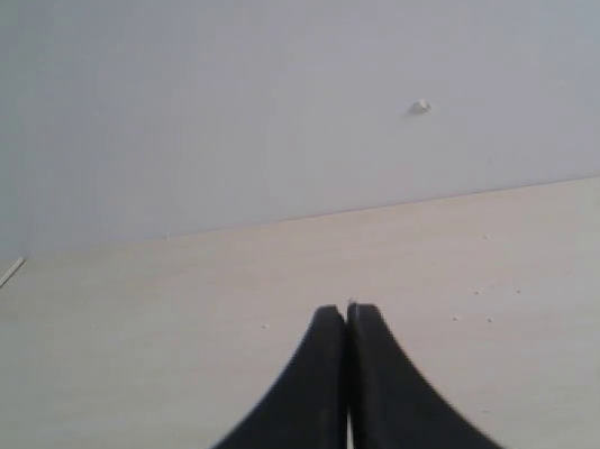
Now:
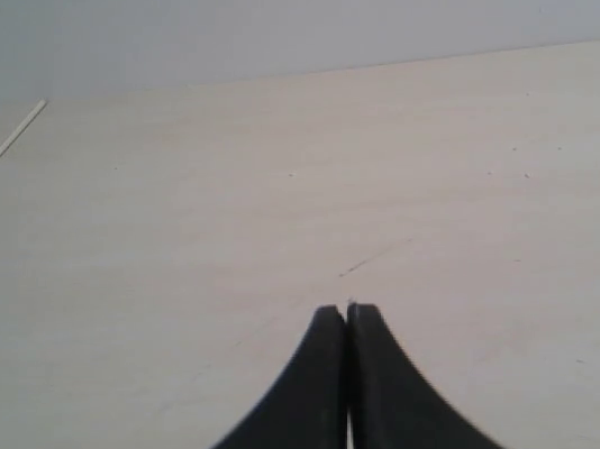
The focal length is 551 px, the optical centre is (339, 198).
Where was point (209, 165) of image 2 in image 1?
[185, 317]
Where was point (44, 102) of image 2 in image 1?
[25, 256]
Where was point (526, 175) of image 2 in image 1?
[490, 319]
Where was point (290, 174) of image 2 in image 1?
[265, 324]
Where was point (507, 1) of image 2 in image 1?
[461, 154]
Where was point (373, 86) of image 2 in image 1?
[344, 232]
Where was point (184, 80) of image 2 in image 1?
[165, 230]
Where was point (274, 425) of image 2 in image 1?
on the gripper
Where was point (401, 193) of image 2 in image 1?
hidden
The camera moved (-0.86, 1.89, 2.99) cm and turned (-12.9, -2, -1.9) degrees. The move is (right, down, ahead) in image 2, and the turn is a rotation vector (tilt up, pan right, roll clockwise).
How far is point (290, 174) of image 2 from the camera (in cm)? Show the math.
Same point in image 1: (265, 324)
Lens distortion: small
Without the rotation = (265, 324) rotated by (12.9, 2, 1.9) degrees = (284, 195)
Shift in y = 195 − 174 = 21 px
Pixels from centre = 195 − 198 = -3 px
Depth = (focal length × move down − pixels from centre × move ahead) / shift = (551 × 1.89 − (-3) × 2.99) / 21 = (1041.39 − (-8.97)) / 21 = 1050.36 / 21 = 50.0 cm
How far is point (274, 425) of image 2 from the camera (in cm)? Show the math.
Same point in image 1: it moves with the camera, so can't triangulate
Estimated depth ≈ 7.3 cm
